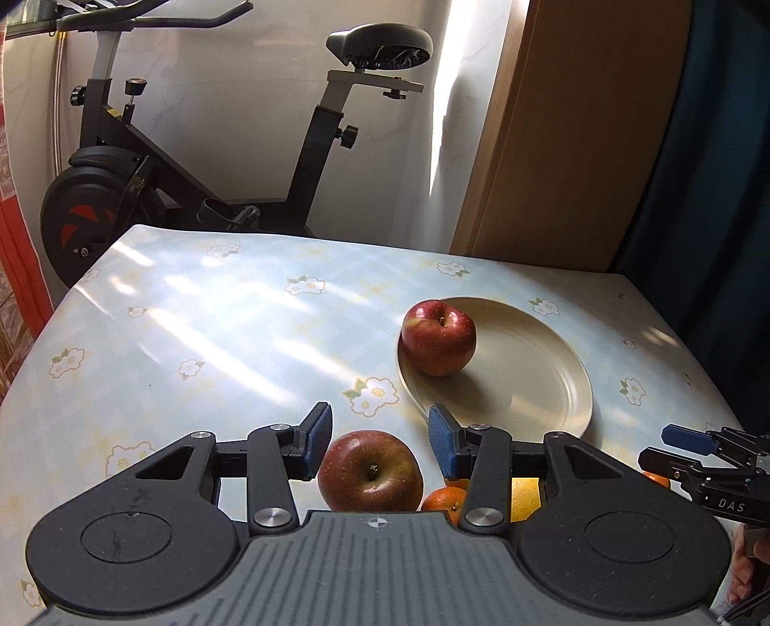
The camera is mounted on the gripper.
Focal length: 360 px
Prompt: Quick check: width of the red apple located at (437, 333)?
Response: 2.6 in

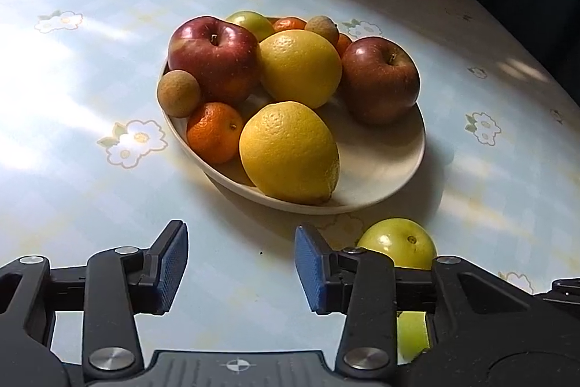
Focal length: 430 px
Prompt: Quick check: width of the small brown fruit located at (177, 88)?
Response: 1.1 in

